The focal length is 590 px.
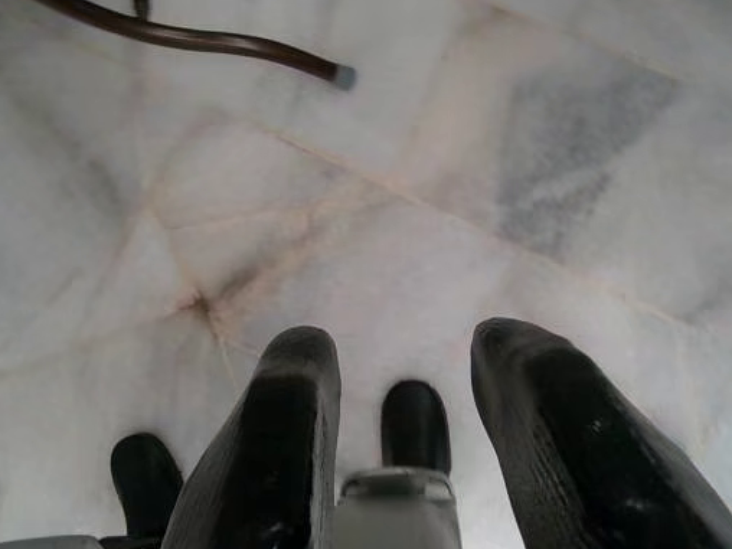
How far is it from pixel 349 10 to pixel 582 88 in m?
0.290

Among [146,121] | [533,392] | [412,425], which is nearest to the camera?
[533,392]

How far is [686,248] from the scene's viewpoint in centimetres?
63.3

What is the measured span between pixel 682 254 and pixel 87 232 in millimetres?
680

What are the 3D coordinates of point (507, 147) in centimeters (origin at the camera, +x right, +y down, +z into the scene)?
(16.0, -14.2, 66.2)

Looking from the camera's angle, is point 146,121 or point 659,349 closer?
point 659,349

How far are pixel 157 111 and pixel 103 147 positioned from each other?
0.083 m

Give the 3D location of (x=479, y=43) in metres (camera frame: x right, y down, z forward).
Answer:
(0.132, -0.269, 0.685)

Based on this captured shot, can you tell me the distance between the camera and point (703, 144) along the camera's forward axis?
648 mm

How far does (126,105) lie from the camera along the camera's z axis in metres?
0.724

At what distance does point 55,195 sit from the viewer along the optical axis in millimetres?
711

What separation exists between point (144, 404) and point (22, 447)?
0.507ft

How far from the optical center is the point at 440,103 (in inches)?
26.63

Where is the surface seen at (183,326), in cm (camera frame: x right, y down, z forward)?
(-20.9, 6.0, 66.1)

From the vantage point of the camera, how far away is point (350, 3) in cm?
70.7

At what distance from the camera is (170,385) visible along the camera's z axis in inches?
25.64

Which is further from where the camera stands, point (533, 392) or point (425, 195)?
point (425, 195)

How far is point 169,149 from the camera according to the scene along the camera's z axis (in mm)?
700

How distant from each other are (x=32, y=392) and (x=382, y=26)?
597 millimetres

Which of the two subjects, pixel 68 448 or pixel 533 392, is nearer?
pixel 533 392

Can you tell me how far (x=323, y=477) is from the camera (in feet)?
0.212

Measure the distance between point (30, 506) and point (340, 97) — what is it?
0.590 metres

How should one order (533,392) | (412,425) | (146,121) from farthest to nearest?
(146,121) > (412,425) > (533,392)
